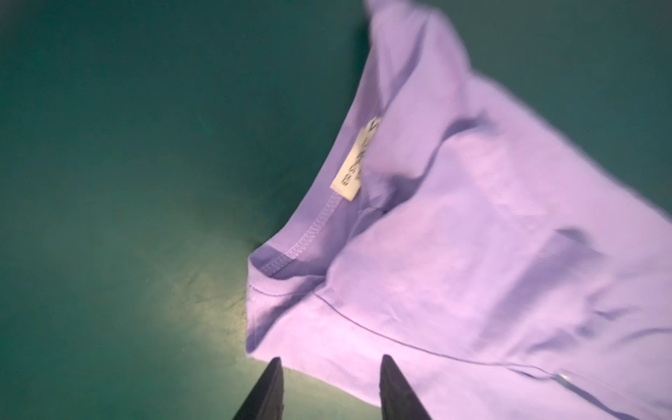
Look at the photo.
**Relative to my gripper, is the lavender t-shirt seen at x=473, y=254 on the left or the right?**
Right

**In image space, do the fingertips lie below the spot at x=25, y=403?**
No

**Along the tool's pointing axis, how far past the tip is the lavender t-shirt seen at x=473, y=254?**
Approximately 0.07 m

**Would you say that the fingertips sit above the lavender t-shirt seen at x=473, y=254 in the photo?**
No

